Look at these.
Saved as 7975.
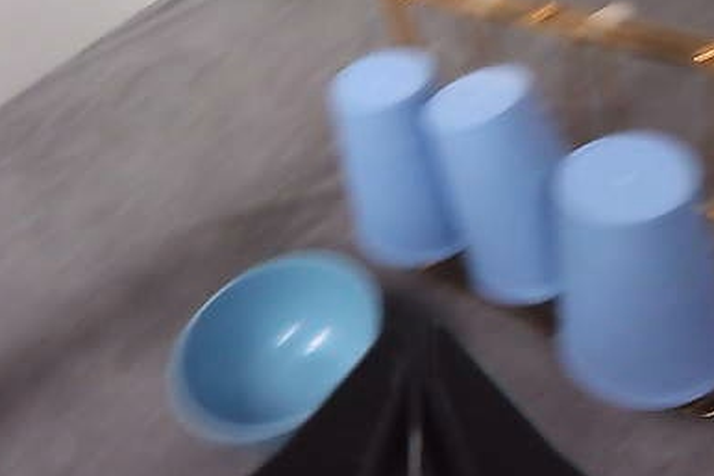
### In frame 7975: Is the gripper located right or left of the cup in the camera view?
Left.

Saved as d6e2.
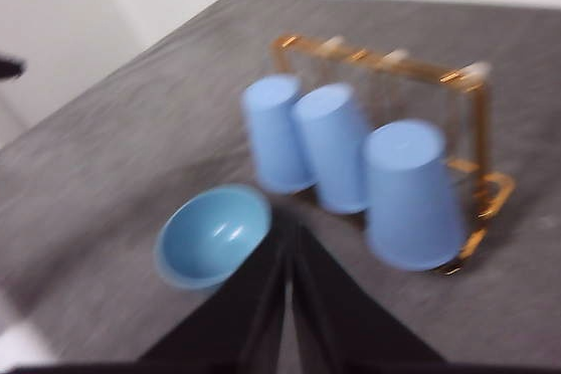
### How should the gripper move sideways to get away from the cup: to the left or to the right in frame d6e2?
Left.

